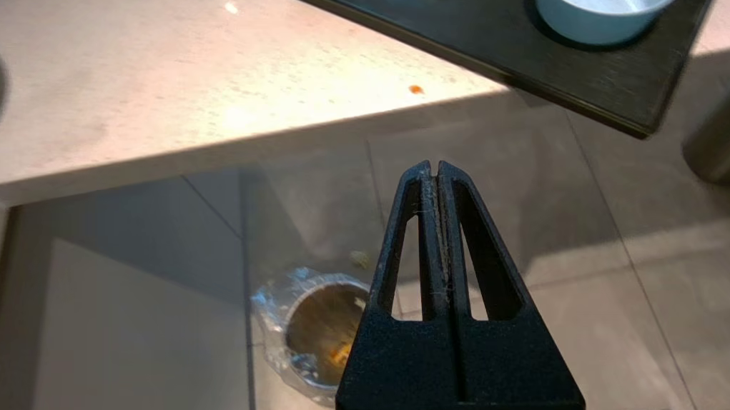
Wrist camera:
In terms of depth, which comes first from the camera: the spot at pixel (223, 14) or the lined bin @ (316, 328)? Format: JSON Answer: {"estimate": "spot at pixel (223, 14)"}
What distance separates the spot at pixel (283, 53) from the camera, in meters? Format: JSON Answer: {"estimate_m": 0.432}
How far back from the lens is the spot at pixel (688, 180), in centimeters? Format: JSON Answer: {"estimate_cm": 120.7}
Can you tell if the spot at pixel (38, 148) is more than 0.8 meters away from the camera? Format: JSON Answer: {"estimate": false}
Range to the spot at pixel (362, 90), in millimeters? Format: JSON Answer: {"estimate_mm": 405}
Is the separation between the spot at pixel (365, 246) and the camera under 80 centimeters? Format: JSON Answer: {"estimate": false}
